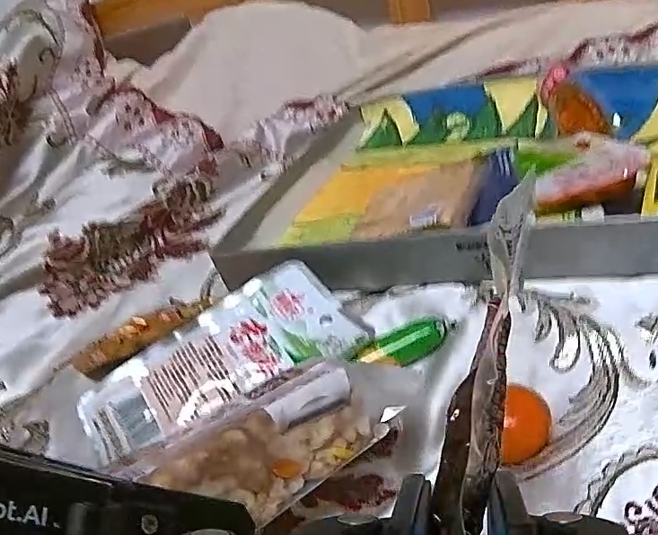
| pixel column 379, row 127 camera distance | 0.598 m |
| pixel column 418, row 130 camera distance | 0.569 m |
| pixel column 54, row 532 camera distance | 0.117 m |
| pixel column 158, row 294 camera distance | 0.472 m |
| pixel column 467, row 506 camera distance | 0.125 m |
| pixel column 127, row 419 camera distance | 0.345 m |
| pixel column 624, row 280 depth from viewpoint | 0.310 m |
